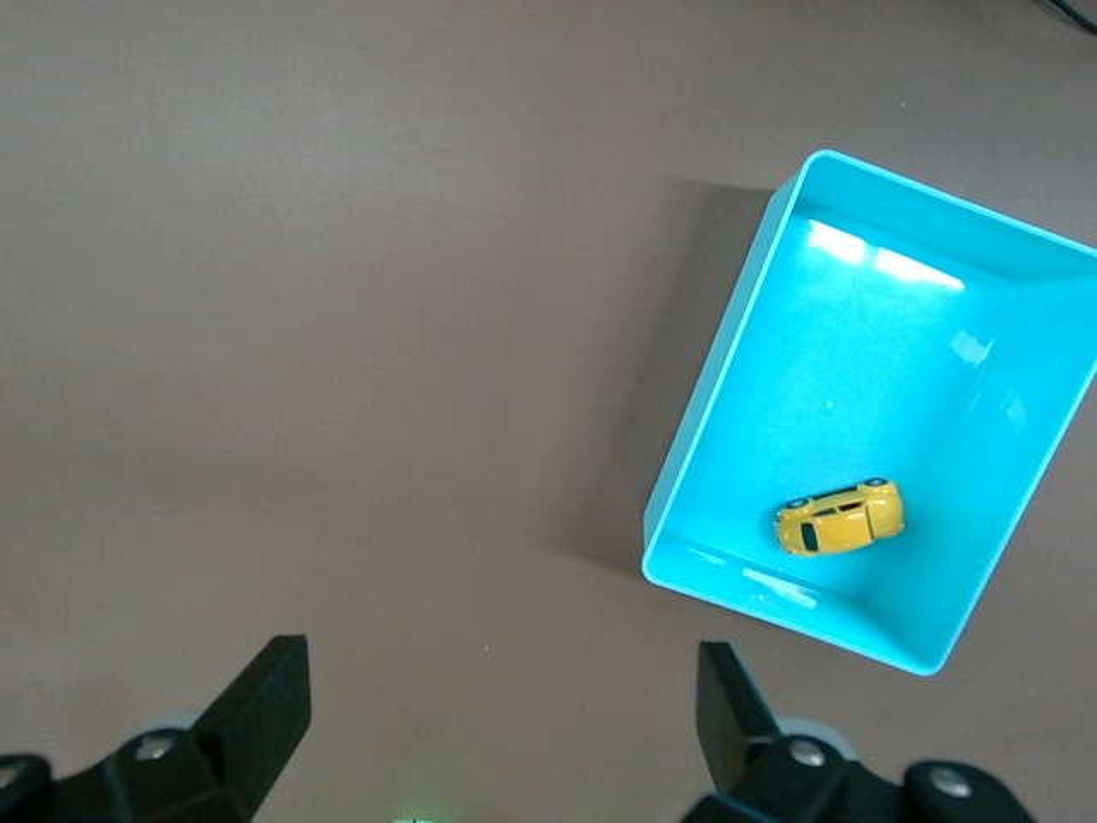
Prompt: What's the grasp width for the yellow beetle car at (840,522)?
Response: 4.7 centimetres

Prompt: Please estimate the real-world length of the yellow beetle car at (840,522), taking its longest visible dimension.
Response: 10.1 centimetres

